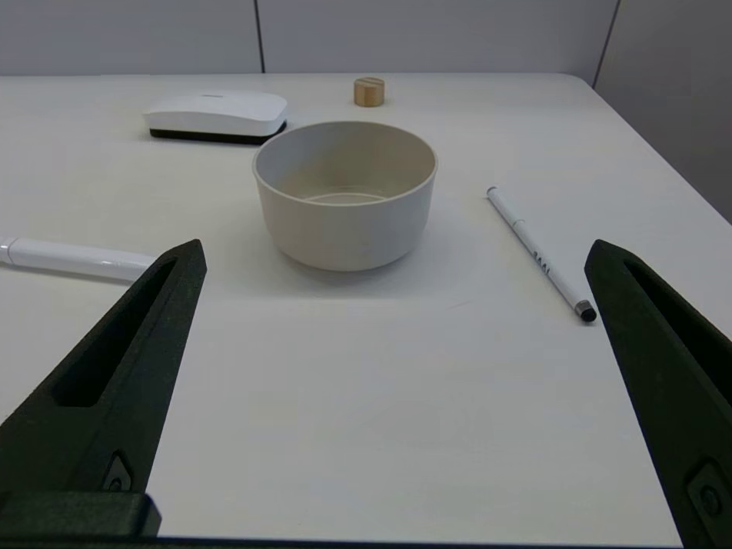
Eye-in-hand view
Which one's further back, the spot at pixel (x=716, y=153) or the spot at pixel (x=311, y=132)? the spot at pixel (x=716, y=153)
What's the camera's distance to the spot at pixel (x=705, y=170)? 26.4 inches
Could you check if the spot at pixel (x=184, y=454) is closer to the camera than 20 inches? yes
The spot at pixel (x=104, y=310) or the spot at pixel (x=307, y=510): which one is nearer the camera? the spot at pixel (x=307, y=510)
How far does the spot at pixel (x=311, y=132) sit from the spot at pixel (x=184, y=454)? 8.5 inches
